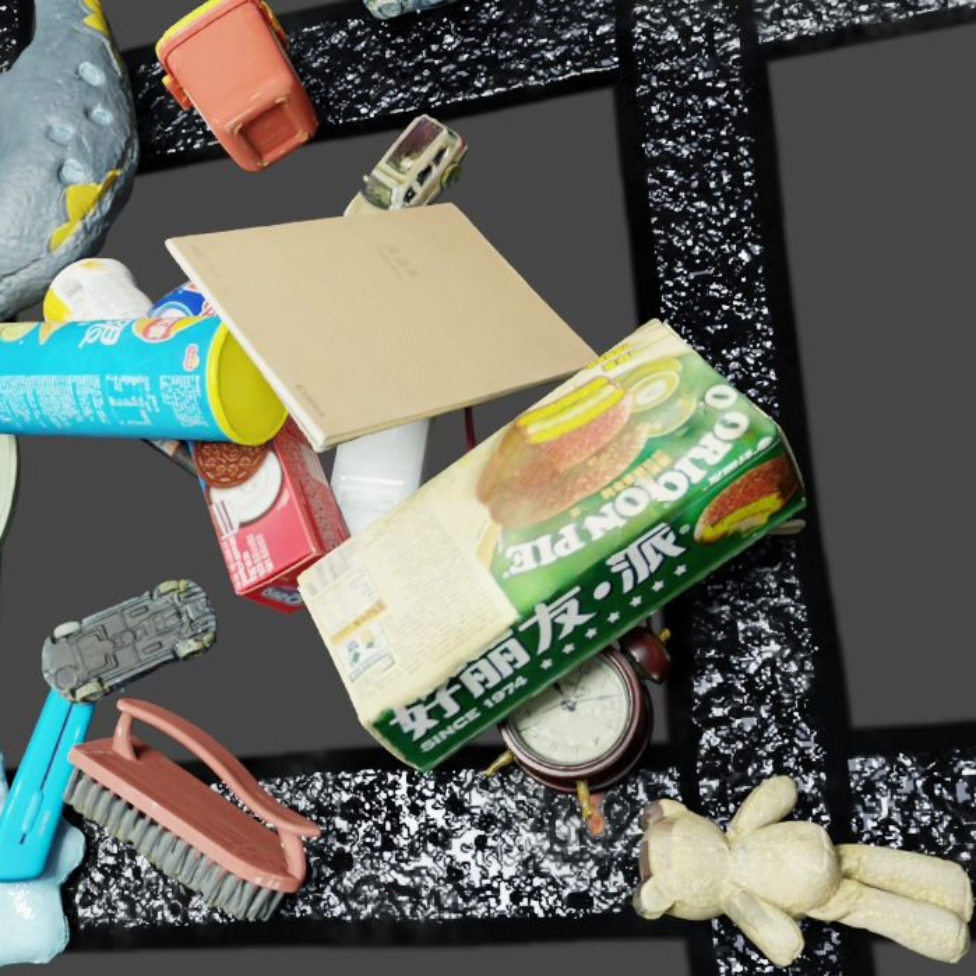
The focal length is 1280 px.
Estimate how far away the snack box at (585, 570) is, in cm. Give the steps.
Edges: (344, 689), (752, 401)
Actual size across the view: about 25.3 cm
Size in the image = sqrt((752 - 344)^2 + (689 - 401)^2) = 499 px
Depth = focal length * actual size / size in the image = 1280 * 25.3 / 499 = 64.9 cm
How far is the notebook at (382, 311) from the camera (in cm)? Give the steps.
Edges: (168, 241), (597, 355)
Actual size across the view: about 24.4 cm
Size in the image = sqrt((597 - 168)^2 + (355 - 241)^2) = 444 px
Depth = focal length * actual size / size in the image = 1280 * 24.4 / 444 = 70.3 cm
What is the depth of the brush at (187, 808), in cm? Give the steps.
Edges: (82, 743), (295, 892)
Actual size across the view: about 14.4 cm
Size in the image = sqrt((295 - 82)^2 + (892 - 743)^2) = 260 px
Depth = focal length * actual size / size in the image = 1280 * 14.4 / 260 = 70.9 cm
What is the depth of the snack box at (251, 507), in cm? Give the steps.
Edges: (192, 283), (299, 608)
Actual size across the view: about 20.1 cm
Size in the image = sqrt((299 - 192)^2 + (608 - 283)^2) = 342 px
Depth = focal length * actual size / size in the image = 1280 * 20.1 / 342 = 75.2 cm
